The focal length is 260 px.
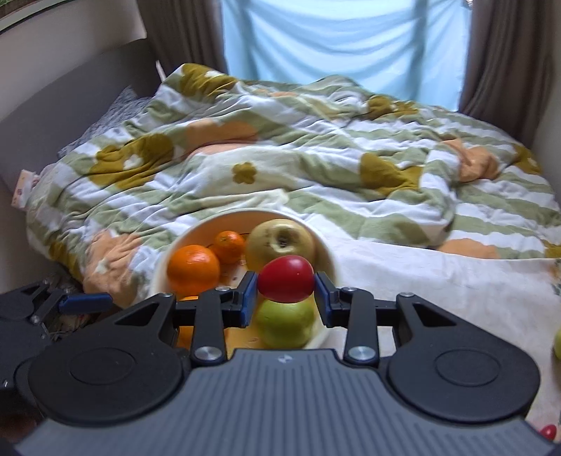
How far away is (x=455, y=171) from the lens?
23.85 inches

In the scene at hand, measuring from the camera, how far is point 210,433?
3.3cm

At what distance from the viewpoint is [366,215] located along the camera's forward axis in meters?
0.57

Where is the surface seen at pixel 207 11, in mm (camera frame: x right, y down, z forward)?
(-378, -1010, 956)

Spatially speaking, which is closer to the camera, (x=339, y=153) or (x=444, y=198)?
(x=444, y=198)

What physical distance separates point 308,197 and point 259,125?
0.31m

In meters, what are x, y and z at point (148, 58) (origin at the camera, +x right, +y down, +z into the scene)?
(-0.777, -0.903, 1.156)

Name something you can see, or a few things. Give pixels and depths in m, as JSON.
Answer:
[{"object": "green citrus", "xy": [285, 323], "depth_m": 0.198}, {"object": "red fruit", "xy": [286, 279], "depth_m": 0.130}, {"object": "bowl", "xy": [165, 260], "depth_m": 0.270}]

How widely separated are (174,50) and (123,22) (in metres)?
0.39

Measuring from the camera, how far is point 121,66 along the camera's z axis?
997 mm

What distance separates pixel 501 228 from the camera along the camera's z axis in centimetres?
49.4

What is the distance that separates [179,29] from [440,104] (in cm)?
145.0

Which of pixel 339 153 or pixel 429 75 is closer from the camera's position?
pixel 339 153

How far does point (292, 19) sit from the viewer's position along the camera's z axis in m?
1.08

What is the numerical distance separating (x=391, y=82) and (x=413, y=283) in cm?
126.7

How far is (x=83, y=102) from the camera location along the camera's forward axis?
85.0 centimetres

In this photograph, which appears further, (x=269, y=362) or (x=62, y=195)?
(x=62, y=195)

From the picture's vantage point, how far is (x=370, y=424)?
0.112 feet
